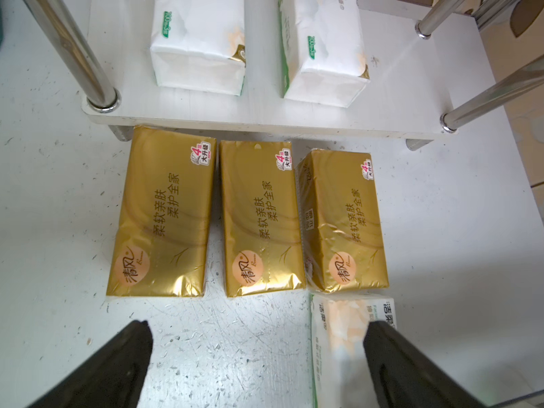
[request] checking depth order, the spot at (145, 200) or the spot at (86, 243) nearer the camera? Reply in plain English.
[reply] Of the spot at (145, 200) and the spot at (86, 243), the camera is closer to the spot at (145, 200).
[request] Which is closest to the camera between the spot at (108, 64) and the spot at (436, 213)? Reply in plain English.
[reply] Between the spot at (108, 64) and the spot at (436, 213), the one closer to the camera is the spot at (108, 64).
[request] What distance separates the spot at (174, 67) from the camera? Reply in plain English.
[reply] The estimated depth of the spot at (174, 67) from the camera is 21.8 centimeters.
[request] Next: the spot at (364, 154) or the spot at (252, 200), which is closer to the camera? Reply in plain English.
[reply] Between the spot at (252, 200) and the spot at (364, 154), the nearer to the camera turns out to be the spot at (252, 200).
